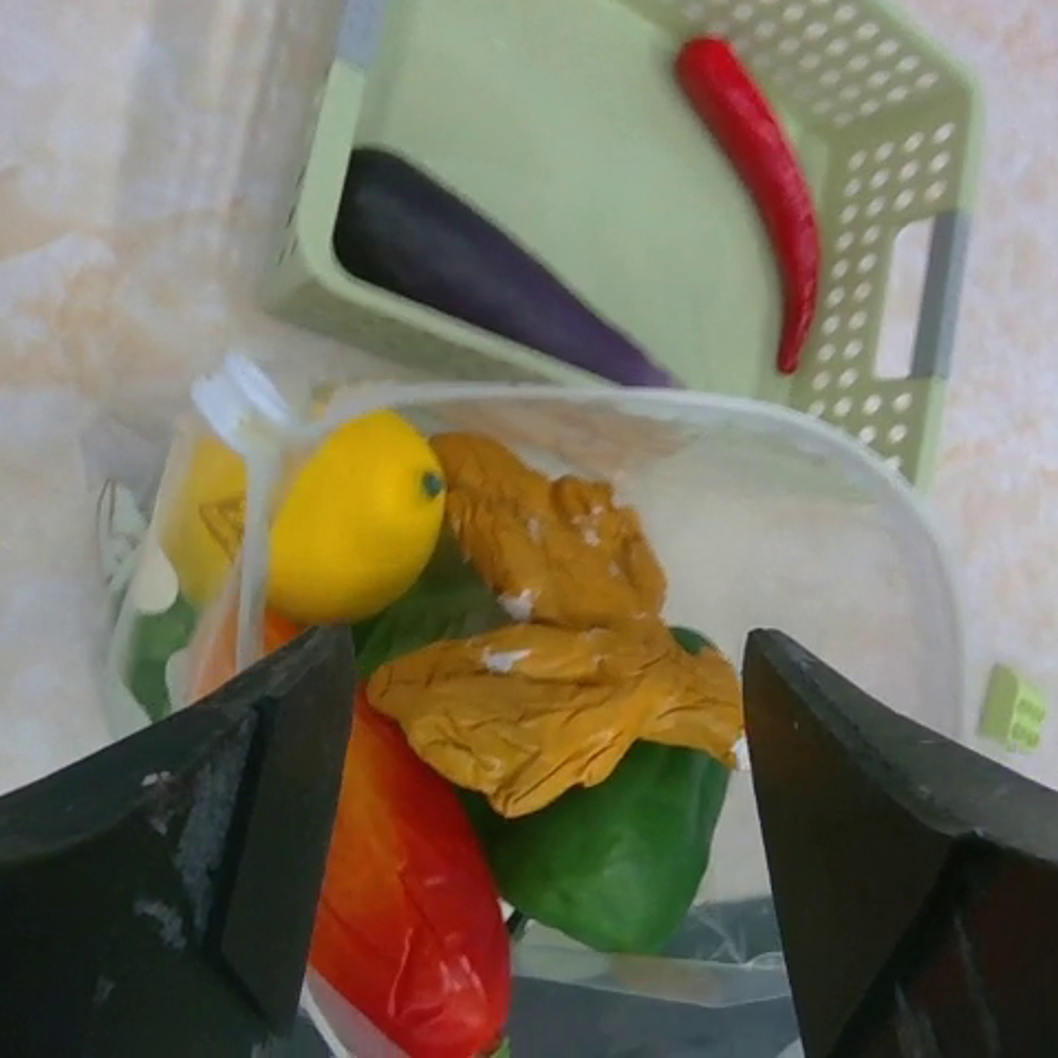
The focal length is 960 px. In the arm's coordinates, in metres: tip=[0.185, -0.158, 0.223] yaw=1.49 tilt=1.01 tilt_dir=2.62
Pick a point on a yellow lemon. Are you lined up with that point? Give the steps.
Yellow lemon: pixel (349, 514)
Going straight down, the gripper lands at: (186, 588)
Offset right in the picture ≈ 0.004 m
Offset up in the picture ≈ 0.023 m
Picture right, in the arm's axes = (cos(yaw), sin(yaw)) = (cos(1.49), sin(1.49)) = (0.081, 0.997)
Picture up, in the arm's axes = (-sin(yaw), cos(yaw)) = (-0.997, 0.081)
Move = offset right × picture right + offset up × picture up = 0.004 × (0.081, 0.997) + 0.023 × (-0.997, 0.081) = (-0.023, 0.006) m
Goal = tip + move = (0.185, -0.158) + (-0.023, 0.006) = (0.162, -0.152) m
Distance to move = √((-0.023)² + 0.006²) = 0.024 m
Lined up (within 0.02 m)? 0.024 ≥ 0.02, so no
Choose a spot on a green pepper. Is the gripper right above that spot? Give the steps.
Green pepper: pixel (616, 847)
Going straight down, the gripper lands at: (186, 588)
Offset right in the picture ≈ 0.051 m
Offset up in the picture ≈ -0.051 m
Picture right, in the arm's axes = (cos(yaw), sin(yaw)) = (cos(1.49), sin(1.49)) = (0.081, 0.997)
Picture up, in the arm's axes = (-sin(yaw), cos(yaw)) = (-0.997, 0.081)
Move = offset right × picture right + offset up × picture up = 0.051 × (0.081, 0.997) + (-0.051) × (-0.997, 0.081) = (0.055, 0.047) m
Goal = tip + move = (0.185, -0.158) + (0.055, 0.047) = (0.240, -0.111) m
Distance to move = √(0.055² + 0.047²) = 0.072 m
Lined up (within 0.02 m)? 0.072 ≥ 0.02, so no
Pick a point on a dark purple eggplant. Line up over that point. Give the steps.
Dark purple eggplant: pixel (483, 265)
Going straight down, the gripper lands at: (186, 588)
Offset right in the picture ≈ 0.087 m
Offset up in the picture ≈ 0.113 m
Picture right, in the arm's axes = (cos(yaw), sin(yaw)) = (cos(1.49), sin(1.49)) = (0.081, 0.997)
Picture up, in the arm's axes = (-sin(yaw), cos(yaw)) = (-0.997, 0.081)
Move = offset right × picture right + offset up × picture up = 0.087 × (0.081, 0.997) + 0.113 × (-0.997, 0.081) = (-0.106, 0.096) m
Goal = tip + move = (0.185, -0.158) + (-0.106, 0.096) = (0.079, -0.062) m
Distance to move = √((-0.106)² + 0.096²) = 0.143 m
Lined up to begin with (within 0.02 m)? 0.143 ≥ 0.02, so no
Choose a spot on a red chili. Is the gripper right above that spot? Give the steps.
Red chili: pixel (759, 179)
Going straight down, the gripper lands at: (186, 588)
Offset right in the picture ≈ 0.256 m
Offset up in the picture ≈ 0.189 m
Picture right, in the arm's axes = (cos(yaw), sin(yaw)) = (cos(1.49), sin(1.49)) = (0.081, 0.997)
Picture up, in the arm's axes = (-sin(yaw), cos(yaw)) = (-0.997, 0.081)
Move = offset right × picture right + offset up × picture up = 0.256 × (0.081, 0.997) + 0.189 × (-0.997, 0.081) = (-0.168, 0.271) m
Goal = tip + move = (0.185, -0.158) + (-0.168, 0.271) = (0.017, 0.113) m
Distance to move = √((-0.168)² + 0.271²) = 0.319 m
Lined up (within 0.02 m)? 0.319 ≥ 0.02, so no
